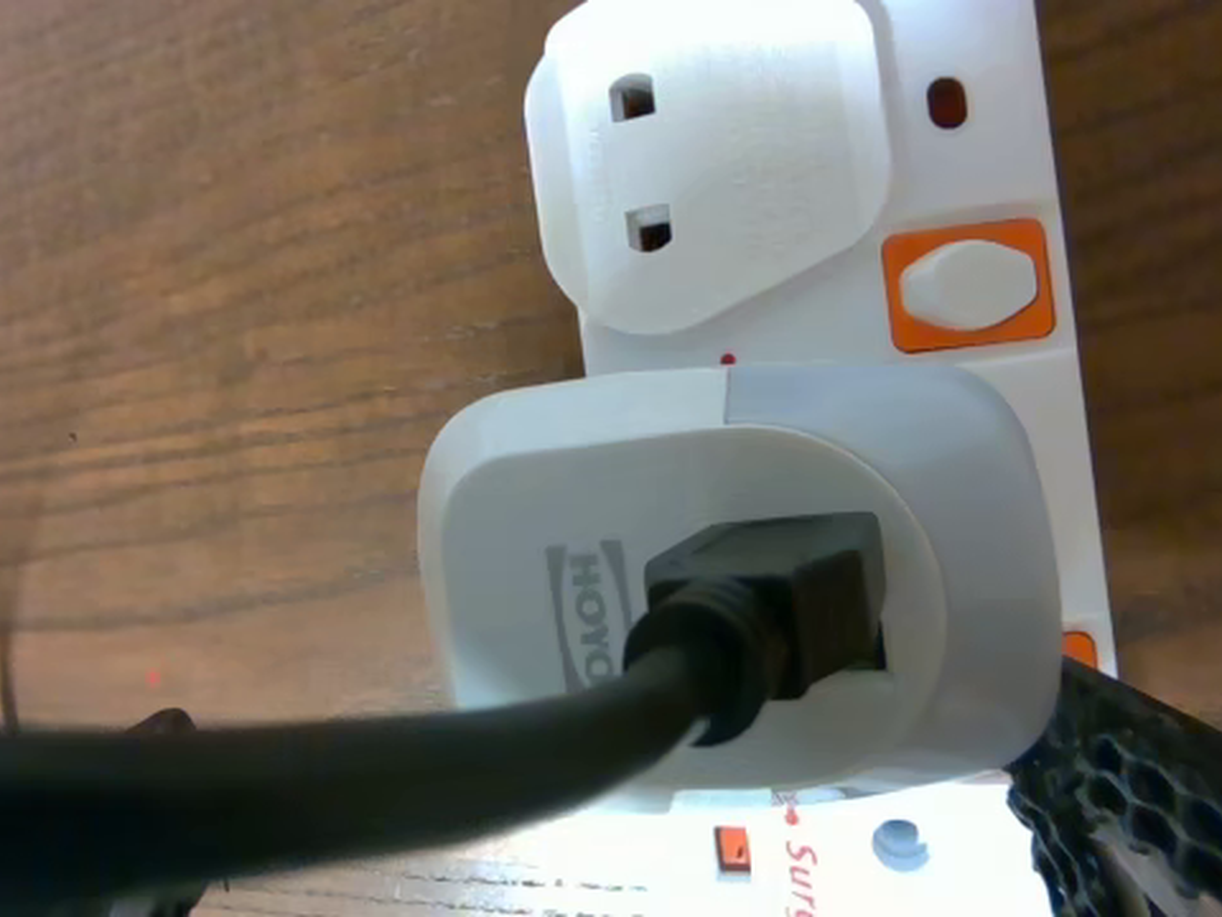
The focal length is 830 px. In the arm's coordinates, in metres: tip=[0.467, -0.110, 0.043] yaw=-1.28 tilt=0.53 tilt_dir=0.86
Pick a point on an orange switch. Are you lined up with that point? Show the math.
Orange switch: pixel (971, 289)
Going straight down, the gripper lands at: (671, 656)
Offset right in the image ≈ 0.045 m
Offset up in the image ≈ 0.055 m
Image right, in the arm's axes = (cos(yaw), sin(yaw)) = (cos(-1.28), sin(-1.28)) = (0.287, -0.958)
Image up, in the arm's axes = (-sin(yaw), cos(yaw)) = (0.958, 0.287)
Move = offset right * image right + offset up * image up = 0.045 * (0.287, -0.958) + 0.055 * (0.958, 0.287) = (0.066, -0.027) m
New position = tip + move = (0.467, -0.110) + (0.066, -0.027) = (0.533, -0.137) m
Distance to move = sqrt(0.066^2 + (-0.027)^2) = 0.071 m
Lined up (within 0.02 m)? 0.071 >= 0.02, so no
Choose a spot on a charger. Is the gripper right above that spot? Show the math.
Charger: pixel (411, 762)
Going straight down, the gripper lands at: (671, 656)
Offset right in the image ≈ 0.013 m (measured in the arm's xy plane; from this camera angle, the point appears left of the landing spot)
Offset up in the image ≈ 0.022 m (measured in the arm's xy plane; from this camera angle, the point appears below the landing spot)
Image right, in the arm's axes = (cos(yaw), sin(yaw)) = (cos(-1.28), sin(-1.28)) = (0.287, -0.958)
Image up, in the arm's axes = (-sin(yaw), cos(yaw)) = (0.958, 0.287)
Move = offset right * image right + offset up * image up = 0.013 * (0.287, -0.958) + 0.022 * (0.958, 0.287) = (0.025, -0.006) m
New position = tip + move = (0.467, -0.110) + (0.025, -0.006) = (0.492, -0.116) m
Distance to move = sqrt(0.025^2 + (-0.006)^2) = 0.026 m
Lined up (within 0.02 m)? 0.026 >= 0.02, so no
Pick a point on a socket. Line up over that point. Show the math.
Socket: pixel (1067, 485)
Going straight down, the gripper lands at: (671, 656)
Offset right in the image ≈ 0.057 m
Offset up in the image ≈ 0.031 m
Image right, in the arm's axes = (cos(yaw), sin(yaw)) = (cos(-1.28), sin(-1.28)) = (0.287, -0.958)
Image up, in the arm's axes = (-sin(yaw), cos(yaw)) = (0.958, 0.287)
Move = offset right * image right + offset up * image up = 0.057 * (0.287, -0.958) + 0.031 * (0.958, 0.287) = (0.046, -0.046) m
New position = tip + move = (0.467, -0.110) + (0.046, -0.046) = (0.513, -0.156) m
Distance to move = sqrt(0.046^2 + (-0.046)^2) = 0.065 m
Lined up to begin with (within 0.02 m)? 0.065 >= 0.02, so no
